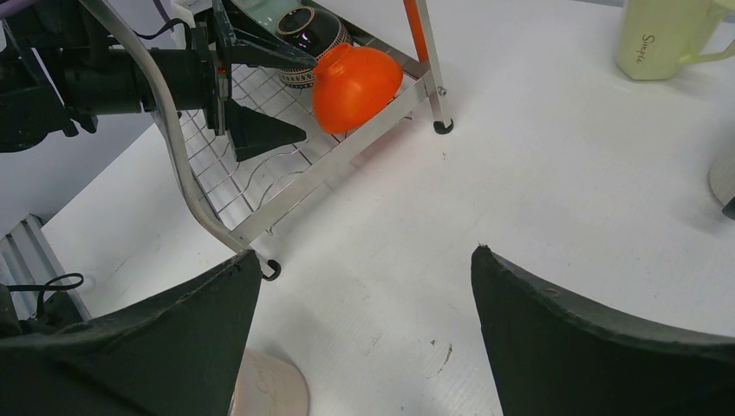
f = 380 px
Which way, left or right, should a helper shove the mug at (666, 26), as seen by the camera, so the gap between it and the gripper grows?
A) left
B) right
B
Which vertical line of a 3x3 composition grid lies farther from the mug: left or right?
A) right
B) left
B
